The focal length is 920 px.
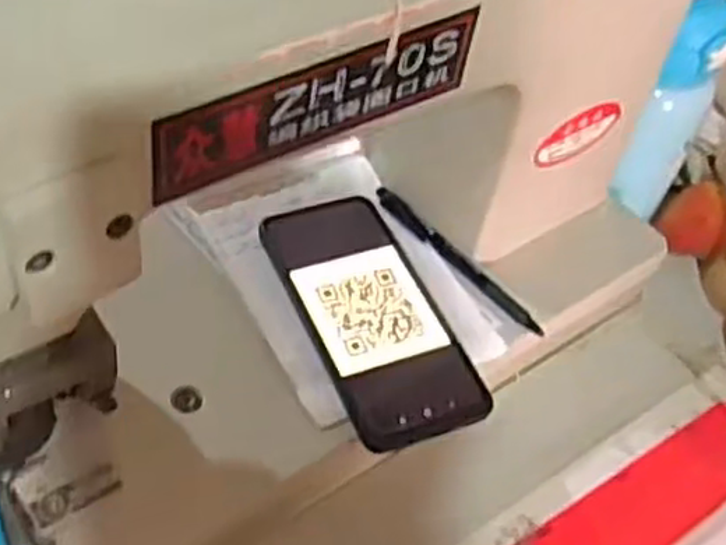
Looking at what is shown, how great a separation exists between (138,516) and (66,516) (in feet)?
0.121

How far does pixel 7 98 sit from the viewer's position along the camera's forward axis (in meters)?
0.296

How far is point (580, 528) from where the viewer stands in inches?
21.55

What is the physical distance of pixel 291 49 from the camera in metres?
0.358

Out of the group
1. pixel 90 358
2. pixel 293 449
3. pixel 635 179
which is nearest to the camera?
pixel 90 358

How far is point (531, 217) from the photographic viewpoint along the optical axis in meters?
0.578

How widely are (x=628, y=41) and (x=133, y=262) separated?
32.1 cm

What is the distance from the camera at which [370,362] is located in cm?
52.2

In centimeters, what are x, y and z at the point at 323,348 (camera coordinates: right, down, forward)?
(-2.5, 4.3, 52.4)

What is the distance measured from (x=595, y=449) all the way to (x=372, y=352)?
0.537 feet

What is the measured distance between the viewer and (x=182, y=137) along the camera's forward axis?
1.154ft

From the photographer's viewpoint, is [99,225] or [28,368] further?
[28,368]

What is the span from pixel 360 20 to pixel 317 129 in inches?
2.04

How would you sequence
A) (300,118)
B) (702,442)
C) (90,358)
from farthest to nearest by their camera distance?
(702,442) → (90,358) → (300,118)

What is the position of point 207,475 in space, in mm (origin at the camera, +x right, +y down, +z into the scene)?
(-83, 107, 480)

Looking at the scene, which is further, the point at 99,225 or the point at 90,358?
the point at 90,358

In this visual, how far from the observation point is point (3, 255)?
32.1 cm

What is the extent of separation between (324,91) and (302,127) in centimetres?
1.8

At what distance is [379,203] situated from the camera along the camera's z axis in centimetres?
60.4

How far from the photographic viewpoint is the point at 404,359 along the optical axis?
53.1cm

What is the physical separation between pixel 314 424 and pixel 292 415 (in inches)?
0.52

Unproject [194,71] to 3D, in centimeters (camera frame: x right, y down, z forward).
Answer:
(-6.3, -7.4, 33.6)

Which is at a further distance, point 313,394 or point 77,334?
point 313,394
